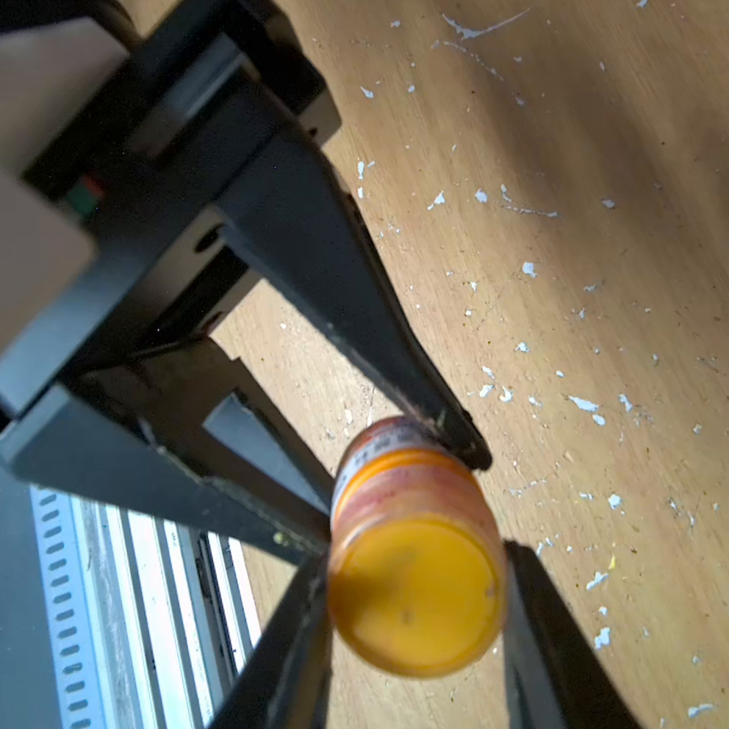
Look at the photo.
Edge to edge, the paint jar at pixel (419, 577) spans 2.8 cm.
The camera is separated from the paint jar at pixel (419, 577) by 8.0 cm.
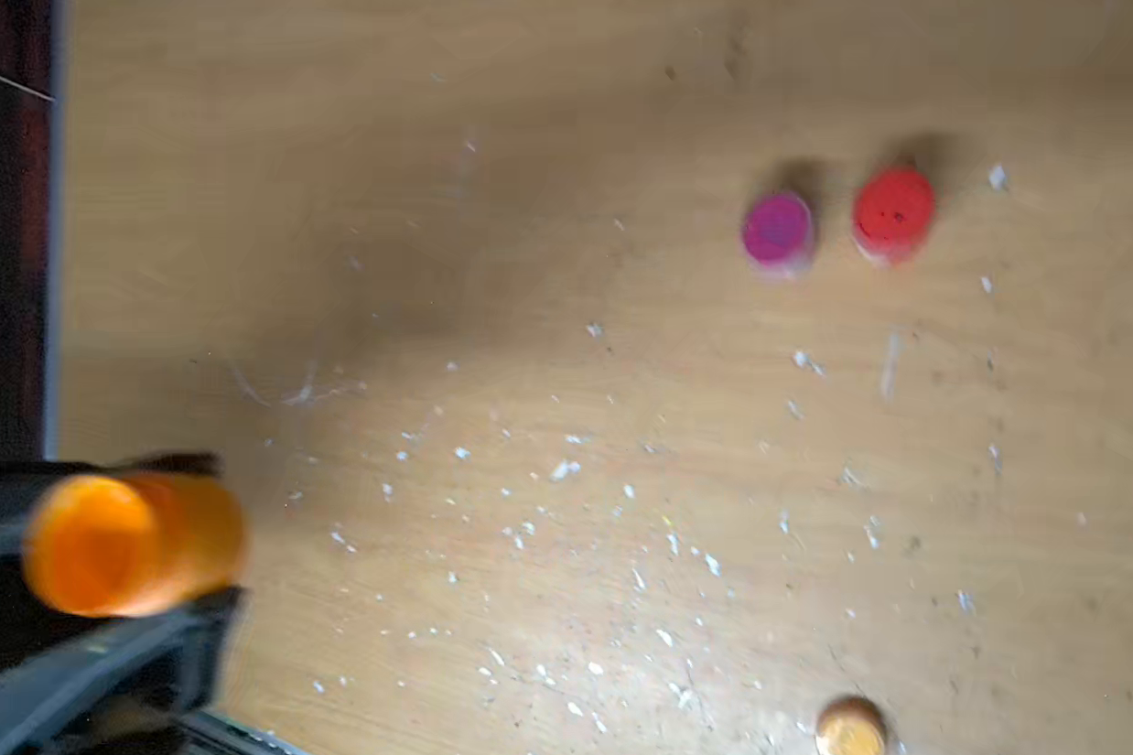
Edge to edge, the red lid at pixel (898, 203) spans 3.1 cm.
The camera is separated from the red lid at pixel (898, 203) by 26.5 cm.
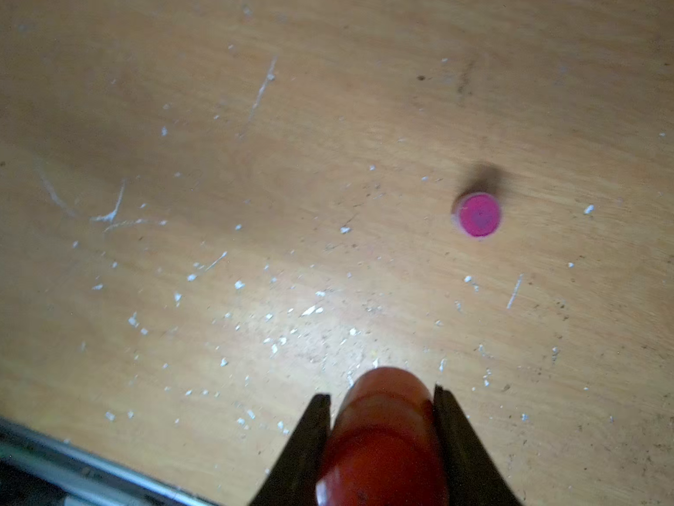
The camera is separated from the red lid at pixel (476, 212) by 21.7 cm.
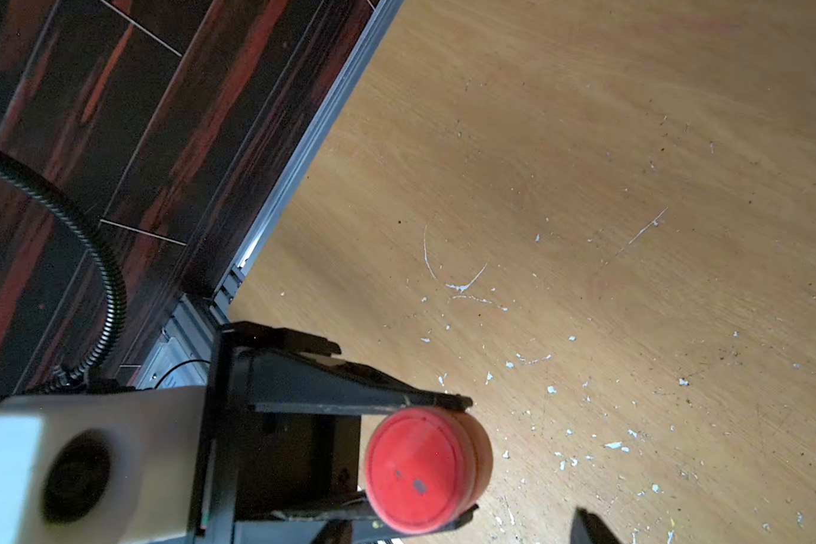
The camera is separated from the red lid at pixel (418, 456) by 11.6 cm.
